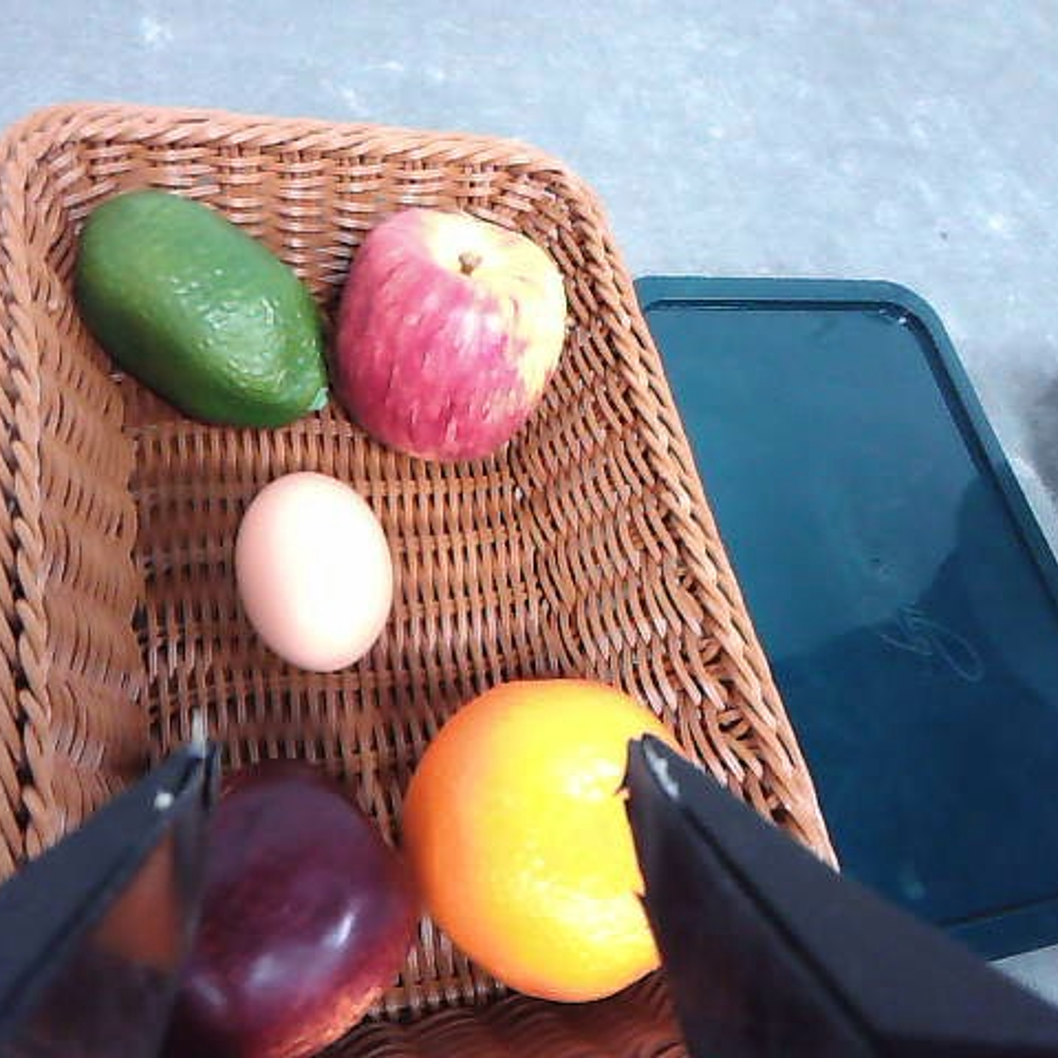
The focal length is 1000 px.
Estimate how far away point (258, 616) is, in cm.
27.5
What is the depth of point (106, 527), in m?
0.28
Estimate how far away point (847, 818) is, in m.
0.33
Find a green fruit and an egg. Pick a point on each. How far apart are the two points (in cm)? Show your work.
Green fruit: pixel (190, 303), depth: about 28.5 cm
Egg: pixel (311, 549), depth: about 27.3 cm
Offset across the image: about 7.9 cm
Depth offset = 28.5 - 27.3 = 1.2 cm
Straight-line distance = sqrt(offset across the image^2 + depth offset^2) = sqrt(7.9^2 + 1.2^2) = 8.0 cm
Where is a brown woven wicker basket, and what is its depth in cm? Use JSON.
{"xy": [563, 556], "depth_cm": 32.8}
